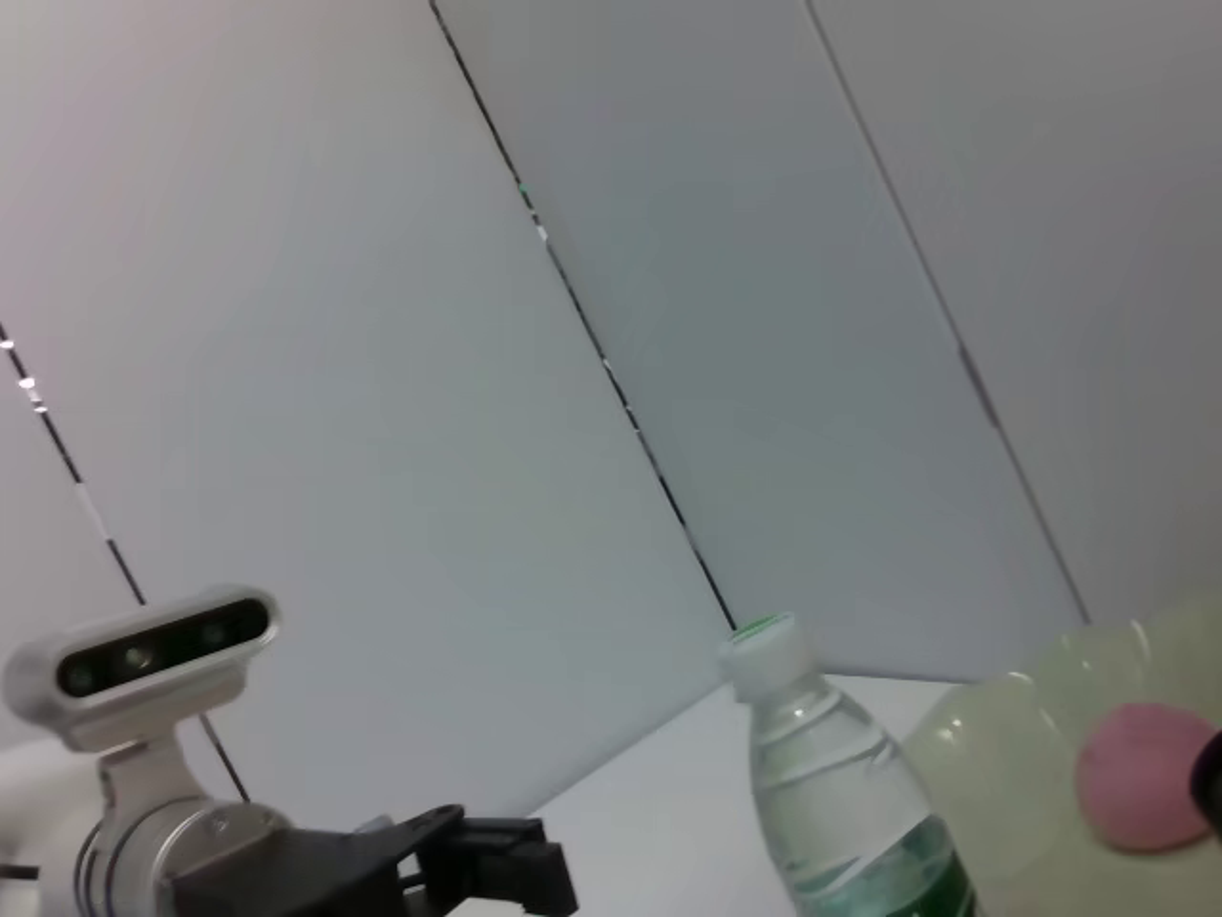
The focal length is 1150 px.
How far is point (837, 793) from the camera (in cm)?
38.6
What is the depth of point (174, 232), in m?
0.86
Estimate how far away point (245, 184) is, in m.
0.88
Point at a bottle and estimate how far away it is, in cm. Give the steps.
Pixel: (841, 791)
Edge pixels: (758, 815), (901, 752)
Apparent size = sqrt((901 - 758)^2 + (815 - 752)^2) = 156 px
True size: about 5.4 cm
Distance = focal length * true size / apparent size = 1150 * 5.4 / 156 = 39.8 cm
